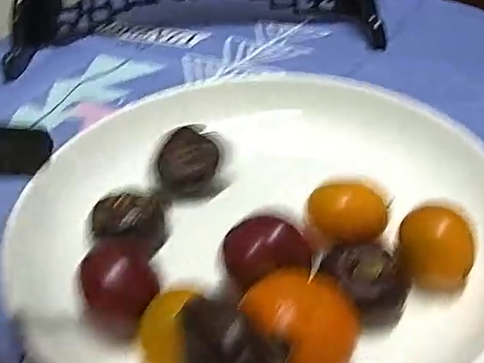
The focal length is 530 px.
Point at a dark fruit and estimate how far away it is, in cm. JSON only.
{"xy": [265, 243], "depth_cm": 21.2}
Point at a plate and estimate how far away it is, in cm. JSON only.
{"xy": [293, 134], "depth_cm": 32.6}
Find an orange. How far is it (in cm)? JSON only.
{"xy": [437, 247], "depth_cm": 21.1}
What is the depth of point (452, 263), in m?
0.21
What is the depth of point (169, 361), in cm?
19.1
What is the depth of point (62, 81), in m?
0.47
